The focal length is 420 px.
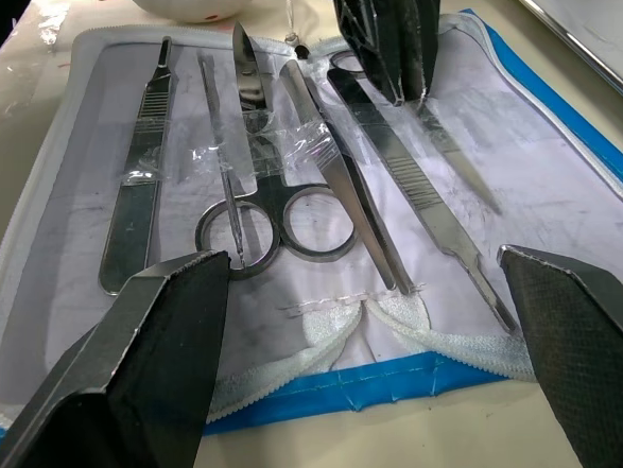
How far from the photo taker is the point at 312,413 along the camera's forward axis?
0.080m

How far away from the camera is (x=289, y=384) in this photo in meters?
0.084

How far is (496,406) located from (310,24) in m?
0.169

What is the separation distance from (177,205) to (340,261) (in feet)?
0.160

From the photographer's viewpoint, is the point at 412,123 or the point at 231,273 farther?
the point at 412,123

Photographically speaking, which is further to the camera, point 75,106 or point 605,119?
point 75,106

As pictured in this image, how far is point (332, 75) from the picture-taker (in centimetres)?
15.1

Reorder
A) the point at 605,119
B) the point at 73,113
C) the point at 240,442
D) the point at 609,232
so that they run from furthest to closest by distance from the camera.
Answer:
the point at 73,113 → the point at 605,119 → the point at 609,232 → the point at 240,442

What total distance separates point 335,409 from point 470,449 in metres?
0.025

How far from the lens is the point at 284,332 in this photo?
0.091 metres

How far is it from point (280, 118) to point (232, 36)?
2.30 inches

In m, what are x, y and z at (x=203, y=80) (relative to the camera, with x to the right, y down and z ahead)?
(-0.041, -0.058, 0.158)

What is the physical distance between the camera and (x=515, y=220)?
10.5 centimetres

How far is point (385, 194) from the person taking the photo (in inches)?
4.46

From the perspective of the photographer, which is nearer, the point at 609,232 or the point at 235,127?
the point at 609,232

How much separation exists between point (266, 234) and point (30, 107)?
0.116m

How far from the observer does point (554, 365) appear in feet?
0.260

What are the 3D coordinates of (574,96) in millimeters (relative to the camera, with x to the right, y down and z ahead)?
(87, -46, 135)

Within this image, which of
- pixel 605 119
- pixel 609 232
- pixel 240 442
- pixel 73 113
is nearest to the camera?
pixel 240 442

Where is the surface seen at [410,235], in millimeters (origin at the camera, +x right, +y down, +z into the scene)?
(25, 0, 104)

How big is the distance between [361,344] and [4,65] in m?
0.204

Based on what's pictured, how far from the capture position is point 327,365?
85mm

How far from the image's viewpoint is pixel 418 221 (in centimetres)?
10.7
